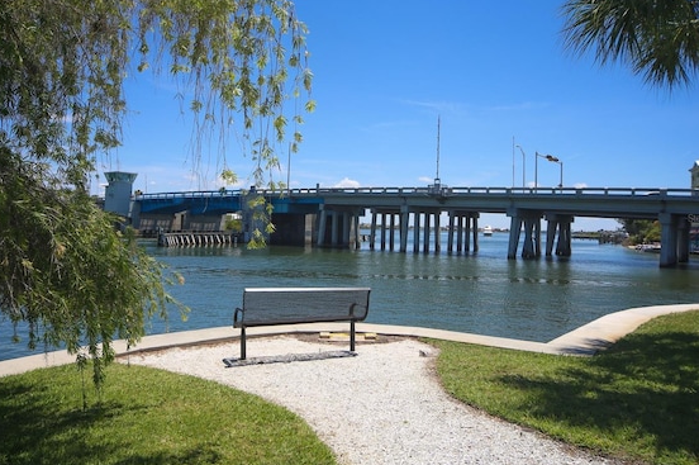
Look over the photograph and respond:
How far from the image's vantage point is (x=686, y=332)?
1225 centimetres

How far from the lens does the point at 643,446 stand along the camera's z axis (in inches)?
214

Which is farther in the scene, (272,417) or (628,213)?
(628,213)

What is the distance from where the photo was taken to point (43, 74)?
4.70 metres

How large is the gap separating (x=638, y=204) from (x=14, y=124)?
191ft

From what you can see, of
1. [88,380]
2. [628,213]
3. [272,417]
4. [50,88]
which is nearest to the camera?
[50,88]

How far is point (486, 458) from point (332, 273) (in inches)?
1463

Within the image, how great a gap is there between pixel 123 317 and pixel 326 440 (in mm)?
2242

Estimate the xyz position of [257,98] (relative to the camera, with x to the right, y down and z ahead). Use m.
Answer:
(-0.81, -1.18, 5.22)

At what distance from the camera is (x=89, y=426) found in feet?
18.4

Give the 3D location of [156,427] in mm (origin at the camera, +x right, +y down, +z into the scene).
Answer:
(-1797, 1812, 5586)

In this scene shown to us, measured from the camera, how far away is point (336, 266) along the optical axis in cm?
4864

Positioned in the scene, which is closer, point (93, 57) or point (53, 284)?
point (53, 284)

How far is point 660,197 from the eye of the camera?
2122 inches

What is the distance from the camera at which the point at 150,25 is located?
561cm

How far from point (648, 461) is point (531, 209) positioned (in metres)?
61.6

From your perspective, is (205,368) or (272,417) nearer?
(272,417)

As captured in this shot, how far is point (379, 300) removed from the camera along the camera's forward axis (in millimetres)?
24005

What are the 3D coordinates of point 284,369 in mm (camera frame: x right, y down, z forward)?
(-893, 1864, 8239)

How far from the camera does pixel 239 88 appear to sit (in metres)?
5.12

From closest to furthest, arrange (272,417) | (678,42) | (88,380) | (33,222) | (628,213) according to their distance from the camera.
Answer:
(33,222) → (272,417) → (88,380) → (678,42) → (628,213)

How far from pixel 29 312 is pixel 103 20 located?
8.44 ft

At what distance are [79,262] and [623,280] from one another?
4157 cm
